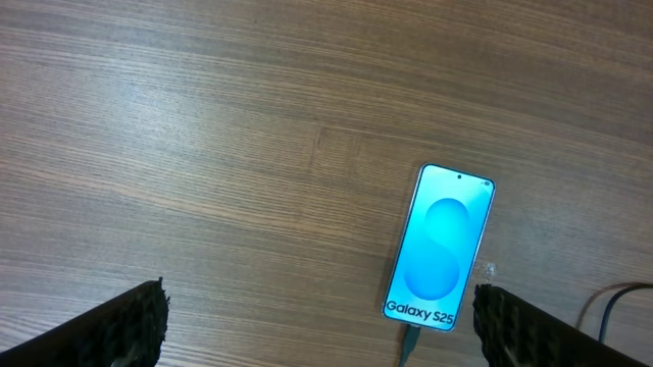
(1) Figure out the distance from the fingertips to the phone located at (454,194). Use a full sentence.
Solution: The gap between the jaw tips and the phone located at (454,194) is about 9.2 in.
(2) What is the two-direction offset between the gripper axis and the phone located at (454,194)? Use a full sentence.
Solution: To line the gripper up with the phone located at (454,194) in its own frame, it should move 4.5 in right and 2.6 in down.
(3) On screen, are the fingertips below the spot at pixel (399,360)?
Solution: No.
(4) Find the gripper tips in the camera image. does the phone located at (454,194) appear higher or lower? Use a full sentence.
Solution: In the camera image, the phone located at (454,194) appears higher than the gripper tips.
